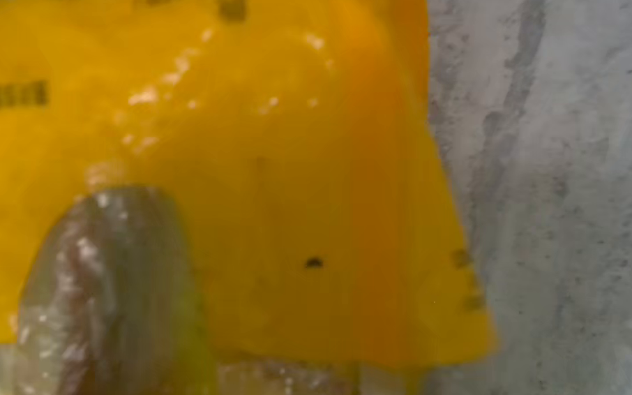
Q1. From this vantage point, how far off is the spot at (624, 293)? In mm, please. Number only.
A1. 112

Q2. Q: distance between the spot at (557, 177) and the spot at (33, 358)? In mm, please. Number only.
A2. 123

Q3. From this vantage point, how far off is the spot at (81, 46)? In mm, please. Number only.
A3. 85

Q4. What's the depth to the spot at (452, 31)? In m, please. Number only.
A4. 0.123

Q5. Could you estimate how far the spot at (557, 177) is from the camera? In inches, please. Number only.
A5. 4.6

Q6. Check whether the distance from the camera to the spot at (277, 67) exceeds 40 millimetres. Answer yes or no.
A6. yes

